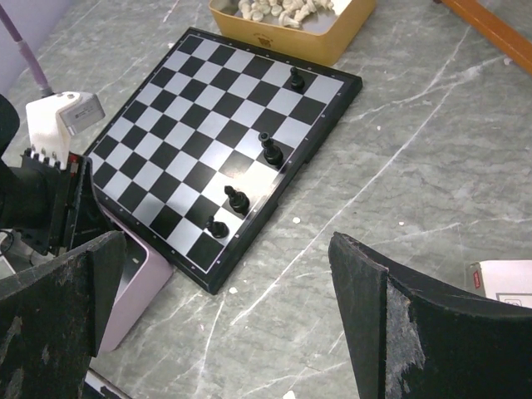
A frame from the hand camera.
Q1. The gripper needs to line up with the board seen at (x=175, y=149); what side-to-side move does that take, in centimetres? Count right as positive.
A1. -7.4

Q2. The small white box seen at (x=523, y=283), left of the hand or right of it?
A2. right

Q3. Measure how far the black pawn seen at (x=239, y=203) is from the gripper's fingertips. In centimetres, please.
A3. 22.1

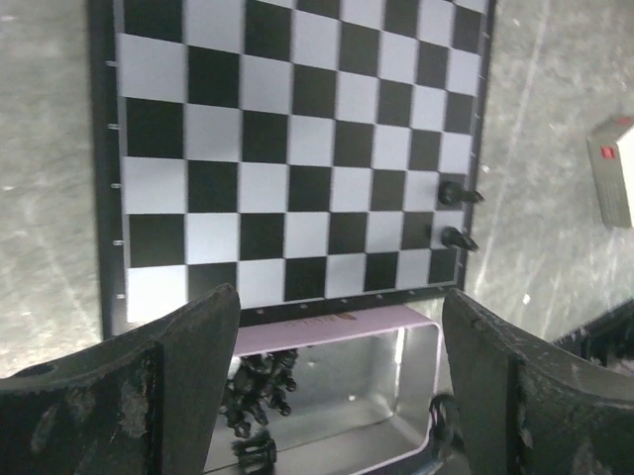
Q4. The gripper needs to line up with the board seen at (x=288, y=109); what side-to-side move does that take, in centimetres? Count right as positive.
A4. -3.8

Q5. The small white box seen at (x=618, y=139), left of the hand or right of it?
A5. right

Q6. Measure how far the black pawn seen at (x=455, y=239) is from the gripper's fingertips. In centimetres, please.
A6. 22.3

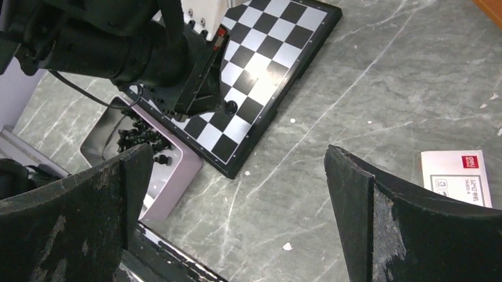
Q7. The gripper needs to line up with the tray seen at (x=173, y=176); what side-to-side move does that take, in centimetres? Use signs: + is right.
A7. -9.8

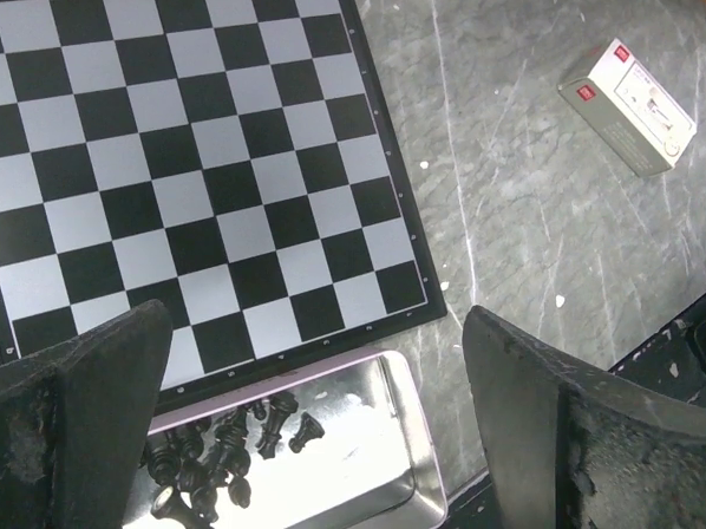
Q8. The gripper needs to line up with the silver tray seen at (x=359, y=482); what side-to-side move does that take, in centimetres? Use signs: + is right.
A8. +2.3

